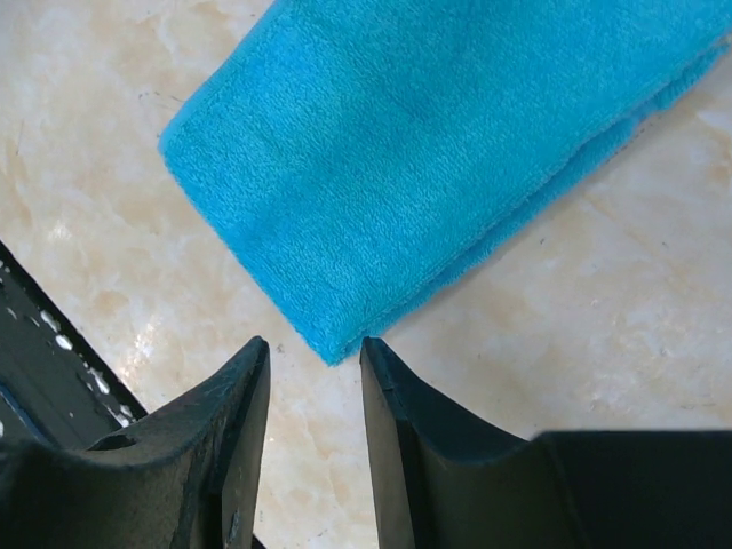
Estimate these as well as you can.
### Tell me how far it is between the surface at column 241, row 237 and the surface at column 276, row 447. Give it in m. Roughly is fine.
0.10 m

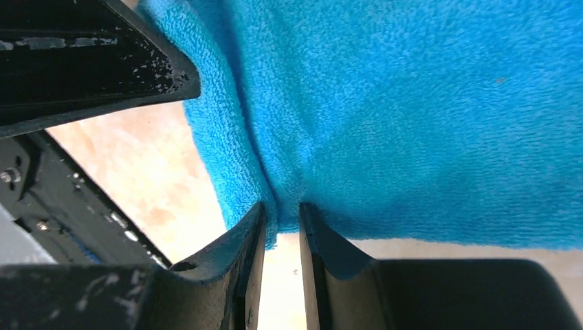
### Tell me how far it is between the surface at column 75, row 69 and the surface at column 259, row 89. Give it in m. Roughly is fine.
0.06 m

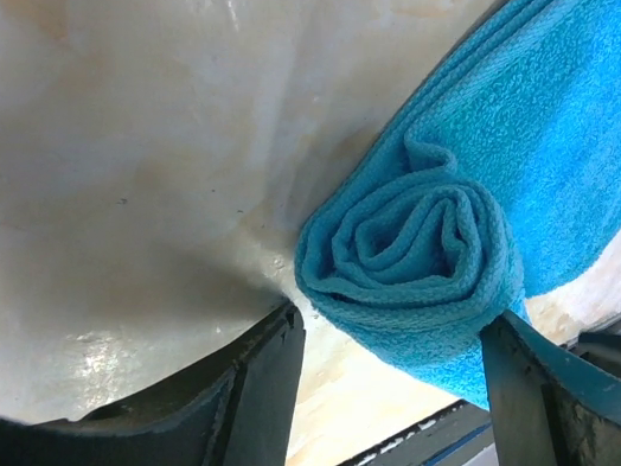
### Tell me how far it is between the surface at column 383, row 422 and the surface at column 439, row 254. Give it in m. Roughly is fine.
0.17 m

